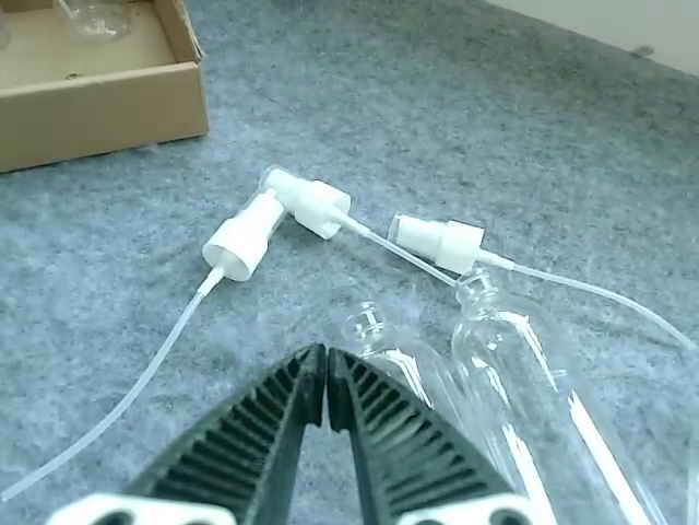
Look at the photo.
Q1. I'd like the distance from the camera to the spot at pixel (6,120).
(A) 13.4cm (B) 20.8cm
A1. B

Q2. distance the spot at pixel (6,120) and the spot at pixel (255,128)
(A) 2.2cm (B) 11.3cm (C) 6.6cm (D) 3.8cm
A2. B

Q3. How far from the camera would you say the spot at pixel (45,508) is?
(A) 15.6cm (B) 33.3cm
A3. A

